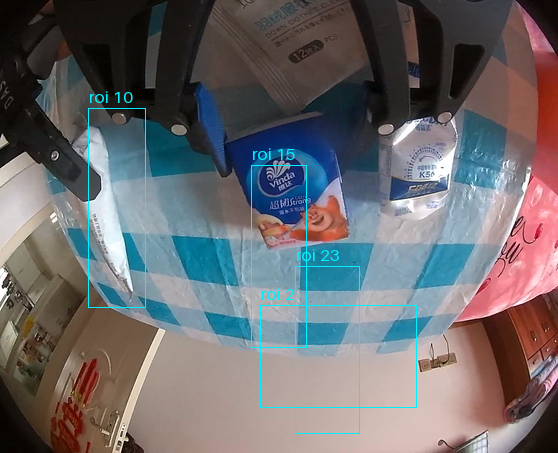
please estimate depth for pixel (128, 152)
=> Looks like 0.13m.
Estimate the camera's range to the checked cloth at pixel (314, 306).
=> 0.20m or so.
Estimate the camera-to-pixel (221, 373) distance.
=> Somewhere near 0.99m.
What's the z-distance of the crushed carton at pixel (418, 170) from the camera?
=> The crushed carton at pixel (418, 170) sits about 0.10m away.
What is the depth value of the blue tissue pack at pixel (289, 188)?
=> 0.11m or so.
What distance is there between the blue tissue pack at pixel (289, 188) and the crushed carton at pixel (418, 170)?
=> Just about 0.07m.
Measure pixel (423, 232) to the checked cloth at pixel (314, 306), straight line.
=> Around 0.12m, point to point.
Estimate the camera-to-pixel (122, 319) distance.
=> Roughly 0.88m from the viewpoint.
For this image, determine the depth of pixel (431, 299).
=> Depth: 0.18m.
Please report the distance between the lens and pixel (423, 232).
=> The depth is 0.14m.
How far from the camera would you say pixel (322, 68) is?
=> 0.09m from the camera.
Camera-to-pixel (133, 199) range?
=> It's roughly 0.16m from the lens.
